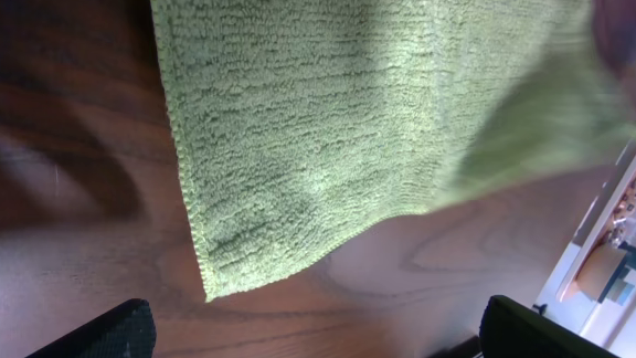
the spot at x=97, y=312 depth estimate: 11.5 centimetres
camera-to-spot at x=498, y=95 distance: 24.5 centimetres
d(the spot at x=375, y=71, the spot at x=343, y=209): 6.6 centimetres
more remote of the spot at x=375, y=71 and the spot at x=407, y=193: The spot at x=407, y=193
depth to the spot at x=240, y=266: 14.2 centimetres
